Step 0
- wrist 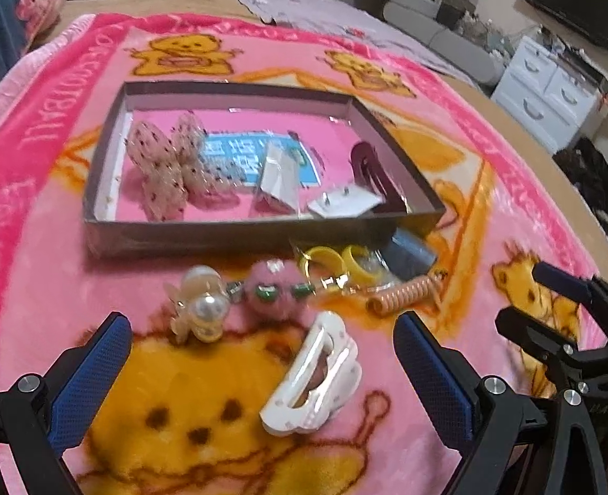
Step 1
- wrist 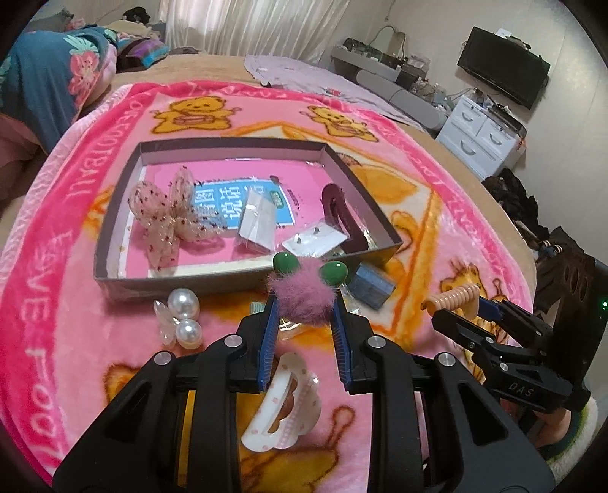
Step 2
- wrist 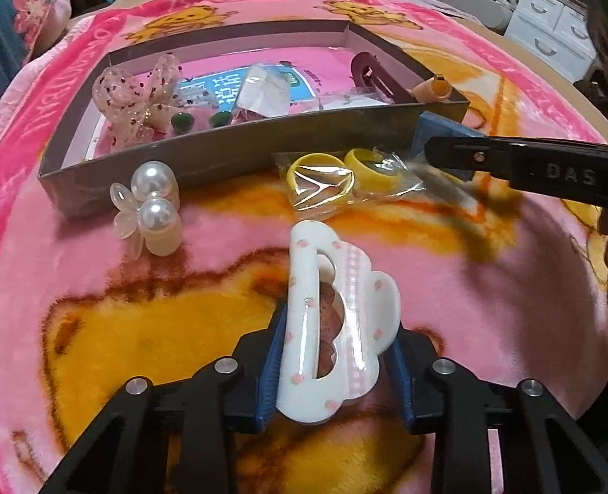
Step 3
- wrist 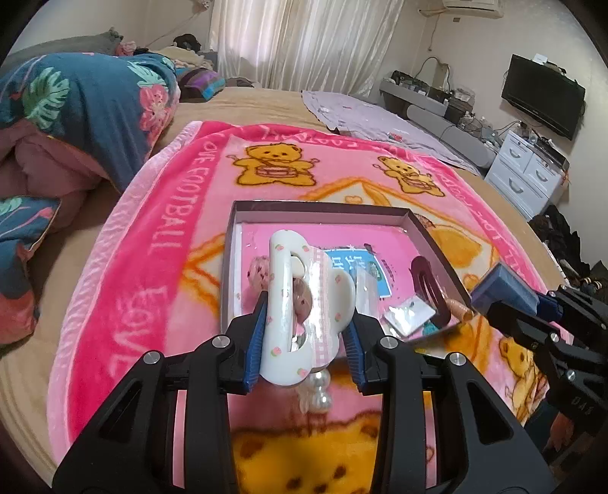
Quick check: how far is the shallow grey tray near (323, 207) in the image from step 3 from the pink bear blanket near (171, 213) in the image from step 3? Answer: 9.7 inches.
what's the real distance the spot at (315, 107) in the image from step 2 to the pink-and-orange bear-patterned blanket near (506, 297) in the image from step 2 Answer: 7.2 inches.
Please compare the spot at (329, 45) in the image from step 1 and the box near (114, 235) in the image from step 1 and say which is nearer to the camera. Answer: The box near (114, 235) in the image from step 1.
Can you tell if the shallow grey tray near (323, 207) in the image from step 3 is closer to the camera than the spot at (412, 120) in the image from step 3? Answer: Yes.
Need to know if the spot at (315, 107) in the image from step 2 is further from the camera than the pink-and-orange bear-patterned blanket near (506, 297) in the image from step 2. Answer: Yes.
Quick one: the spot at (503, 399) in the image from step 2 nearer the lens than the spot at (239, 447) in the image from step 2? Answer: Yes.
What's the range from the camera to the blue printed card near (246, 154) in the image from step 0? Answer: 12.2 inches.
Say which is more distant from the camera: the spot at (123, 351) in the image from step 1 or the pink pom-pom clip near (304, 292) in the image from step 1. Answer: The spot at (123, 351) in the image from step 1.
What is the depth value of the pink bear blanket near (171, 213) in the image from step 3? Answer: 13.1 inches.
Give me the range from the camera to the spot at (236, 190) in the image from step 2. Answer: 6.6 inches.
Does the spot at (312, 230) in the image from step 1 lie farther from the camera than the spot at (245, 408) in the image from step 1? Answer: Yes.
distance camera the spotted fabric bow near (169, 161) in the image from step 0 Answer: 9.5 inches.
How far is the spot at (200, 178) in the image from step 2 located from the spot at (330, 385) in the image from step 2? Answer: 5.2 inches.
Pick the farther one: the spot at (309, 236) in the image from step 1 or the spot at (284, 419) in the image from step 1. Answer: The spot at (309, 236) in the image from step 1.
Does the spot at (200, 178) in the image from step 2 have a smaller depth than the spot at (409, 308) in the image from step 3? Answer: Yes.
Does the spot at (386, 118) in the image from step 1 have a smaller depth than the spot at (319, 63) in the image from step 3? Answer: Yes.
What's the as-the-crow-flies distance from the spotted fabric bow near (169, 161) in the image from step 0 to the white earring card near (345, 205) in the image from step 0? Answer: 6.2 inches.
